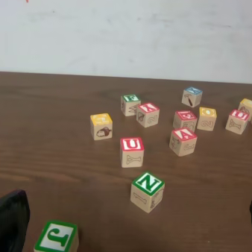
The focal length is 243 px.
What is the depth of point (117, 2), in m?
0.535
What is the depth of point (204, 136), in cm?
42.2
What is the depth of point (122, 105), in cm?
46.5
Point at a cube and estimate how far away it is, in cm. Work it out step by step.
Position in the image: (183, 141)
Edges: (179, 156), (185, 128)
Span in pixels = sqrt((185 - 179)**2 + (156 - 128)**2) = 29 px
Physical span ~ 4.4 cm
Depth = focal length * physical span / span in pixels = 243 * 4.4 / 29 = 36.9 cm
